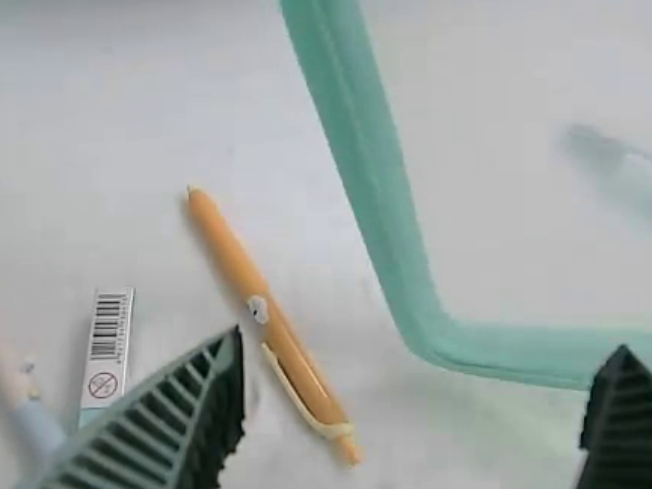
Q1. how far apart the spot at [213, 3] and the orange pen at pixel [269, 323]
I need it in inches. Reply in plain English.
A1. Straight-line distance, the spot at [213, 3] to the orange pen at pixel [269, 323]: 7.9 inches.

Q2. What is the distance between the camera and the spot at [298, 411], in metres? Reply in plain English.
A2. From the viewpoint of this photo, the spot at [298, 411] is 0.251 metres away.

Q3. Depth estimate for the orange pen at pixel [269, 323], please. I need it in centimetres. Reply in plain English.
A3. The distance between the lens and the orange pen at pixel [269, 323] is 26.4 centimetres.

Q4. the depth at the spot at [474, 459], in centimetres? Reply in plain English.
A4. The spot at [474, 459] has a depth from the camera of 24.4 centimetres.

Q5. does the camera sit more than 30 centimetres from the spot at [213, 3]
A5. Yes

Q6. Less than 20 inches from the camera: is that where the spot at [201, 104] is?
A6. Yes

